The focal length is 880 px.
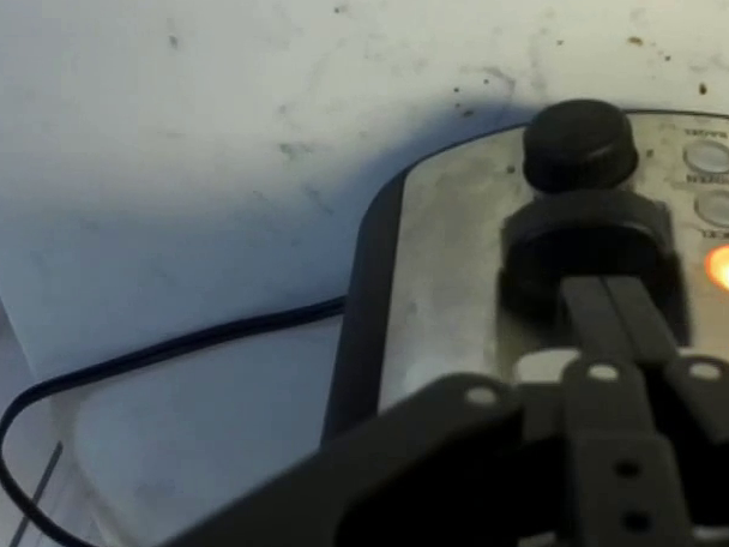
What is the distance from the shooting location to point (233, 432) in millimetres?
401

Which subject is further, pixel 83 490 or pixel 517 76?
pixel 83 490

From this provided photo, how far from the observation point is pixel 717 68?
9.38 inches

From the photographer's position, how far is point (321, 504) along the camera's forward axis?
10.1cm

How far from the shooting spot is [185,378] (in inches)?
14.96

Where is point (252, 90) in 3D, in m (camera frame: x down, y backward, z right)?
(-0.056, -0.274, -0.034)

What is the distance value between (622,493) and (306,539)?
0.112 feet

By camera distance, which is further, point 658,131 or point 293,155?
point 293,155

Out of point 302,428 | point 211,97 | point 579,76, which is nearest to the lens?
point 579,76

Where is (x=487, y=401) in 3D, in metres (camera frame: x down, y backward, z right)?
(0.017, -0.120, 0.017)

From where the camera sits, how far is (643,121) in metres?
0.231

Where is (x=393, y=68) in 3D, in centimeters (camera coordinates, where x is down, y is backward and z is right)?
(-6.1, -26.0, 0.9)

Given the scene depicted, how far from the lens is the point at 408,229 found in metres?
0.252

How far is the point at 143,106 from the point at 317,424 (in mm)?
164

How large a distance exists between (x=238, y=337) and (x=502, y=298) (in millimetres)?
163

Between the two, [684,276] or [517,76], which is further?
[517,76]

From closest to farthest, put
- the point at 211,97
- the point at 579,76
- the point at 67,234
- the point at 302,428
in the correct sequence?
the point at 579,76, the point at 211,97, the point at 67,234, the point at 302,428

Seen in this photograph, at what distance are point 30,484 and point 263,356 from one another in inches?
13.18

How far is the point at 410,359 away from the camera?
0.218 metres

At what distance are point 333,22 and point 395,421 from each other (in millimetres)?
164

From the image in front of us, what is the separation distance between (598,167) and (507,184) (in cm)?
3.1

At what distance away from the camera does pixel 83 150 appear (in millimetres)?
302

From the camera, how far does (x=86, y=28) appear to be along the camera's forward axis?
0.268 meters
